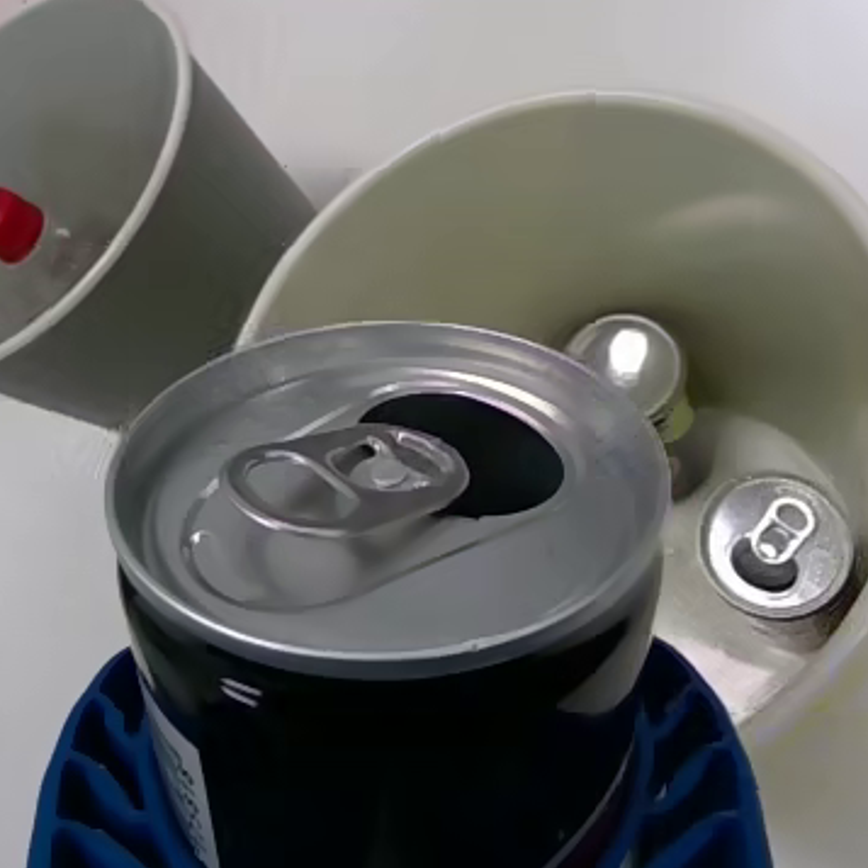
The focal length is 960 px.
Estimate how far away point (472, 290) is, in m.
0.373
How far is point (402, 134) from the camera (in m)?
0.633
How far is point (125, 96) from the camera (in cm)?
50.6
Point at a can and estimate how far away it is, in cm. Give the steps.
Position in the image: (767, 548)
Edges: (701, 550), (852, 550)
Span in the image = 852 - 701 = 151 px
True span: about 5.2 cm
Distance = focal length * true span / span in the image = 960 * 5.2 / 151 = 33.1 cm
